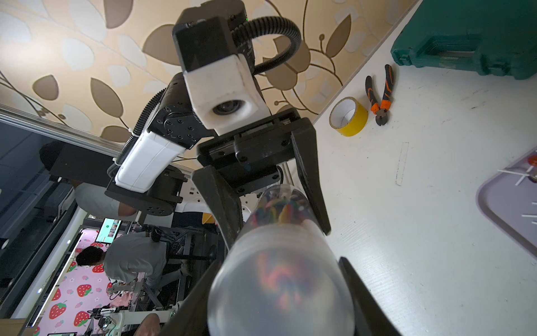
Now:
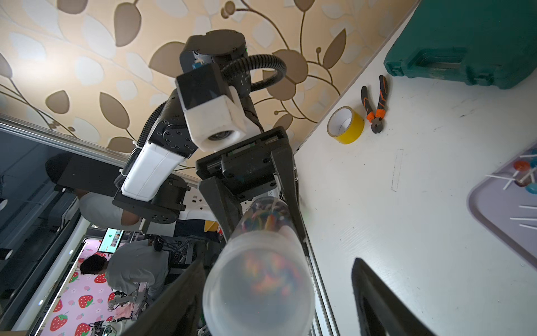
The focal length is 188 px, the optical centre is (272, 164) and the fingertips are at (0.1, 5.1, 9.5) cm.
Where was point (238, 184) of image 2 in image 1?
[239, 174]
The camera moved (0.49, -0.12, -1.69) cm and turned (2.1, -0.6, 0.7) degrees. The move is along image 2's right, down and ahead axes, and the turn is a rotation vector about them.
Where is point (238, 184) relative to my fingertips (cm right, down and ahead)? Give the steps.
In image 1: (239, 174)
Lens distortion: small
Corrected for the turn = (239, 174) rotated by (-2.1, 0.6, -0.7) degrees = (241, 181)
Disparity in x = 241 − 238 = 3 px, too small to triangulate
Depth ≈ 20.1 cm
Right of the camera ≈ -3.7 cm
Down from the camera ≈ 2.0 cm
From the fingertips = (right, down, depth) − fingertips = (-3.7, 2.0, 20.1) − (0.1, 5.1, 9.5) = (-3.8, -3.1, 10.6) cm
Would the fingertips close on that exact spot? no
